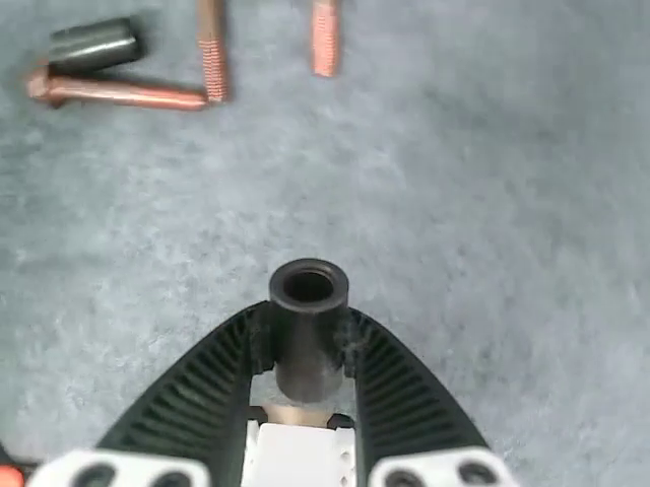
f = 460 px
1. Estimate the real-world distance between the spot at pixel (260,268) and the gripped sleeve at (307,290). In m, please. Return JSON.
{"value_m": 0.118}
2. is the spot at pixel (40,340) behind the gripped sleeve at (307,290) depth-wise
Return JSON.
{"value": true}
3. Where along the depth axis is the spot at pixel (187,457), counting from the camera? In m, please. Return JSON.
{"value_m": 0.080}
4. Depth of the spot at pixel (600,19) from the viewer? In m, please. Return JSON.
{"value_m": 0.205}
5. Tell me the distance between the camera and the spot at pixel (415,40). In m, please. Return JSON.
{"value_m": 0.207}
